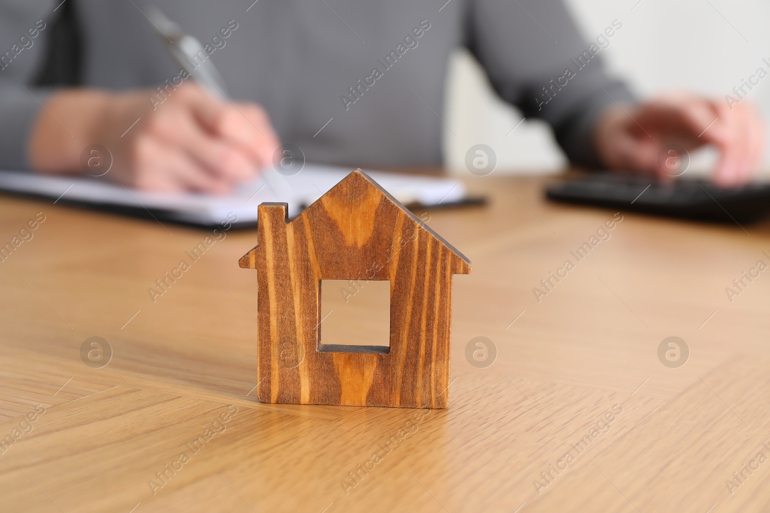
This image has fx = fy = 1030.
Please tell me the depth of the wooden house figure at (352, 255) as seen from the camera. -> 0.335 meters
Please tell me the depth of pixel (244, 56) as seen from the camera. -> 0.800 meters
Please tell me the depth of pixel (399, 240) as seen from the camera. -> 0.335 meters
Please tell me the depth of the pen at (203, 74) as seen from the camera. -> 0.600 meters
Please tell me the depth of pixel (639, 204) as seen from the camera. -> 0.587 meters
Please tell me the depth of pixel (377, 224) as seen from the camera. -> 0.334 meters
